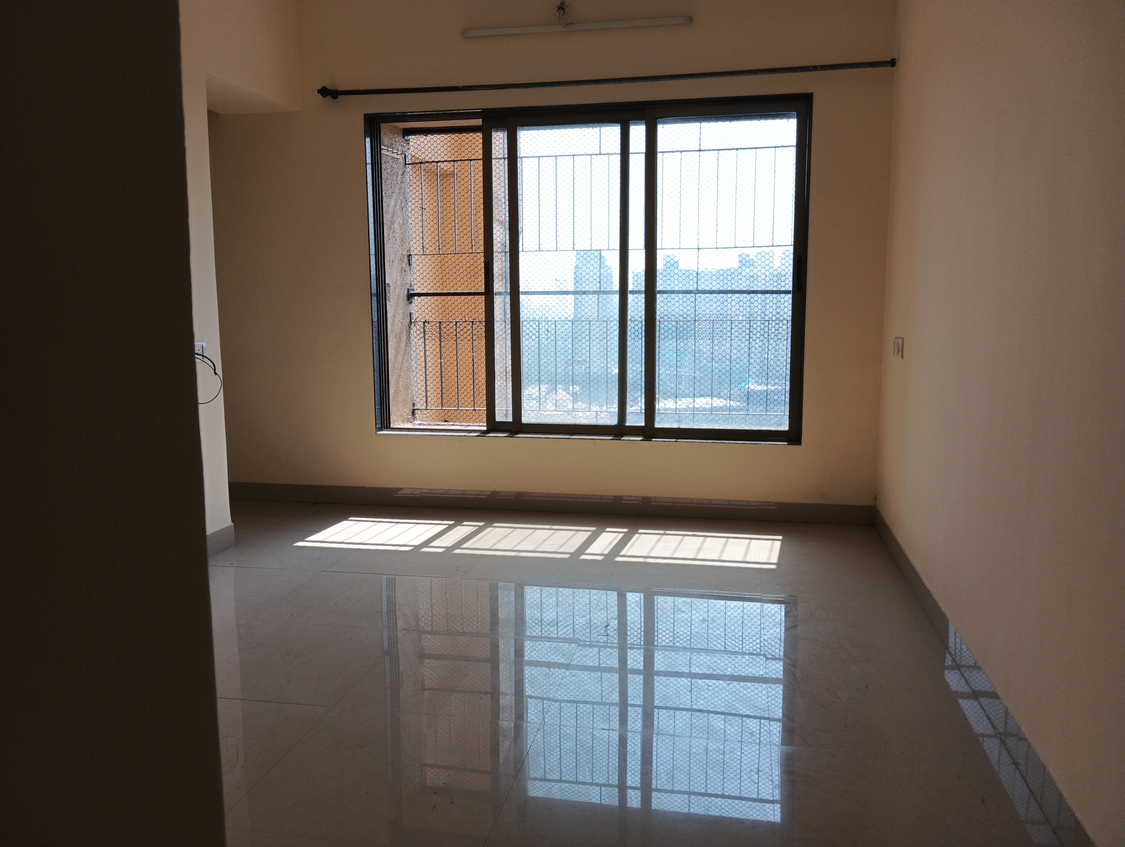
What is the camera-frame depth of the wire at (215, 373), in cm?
392.2
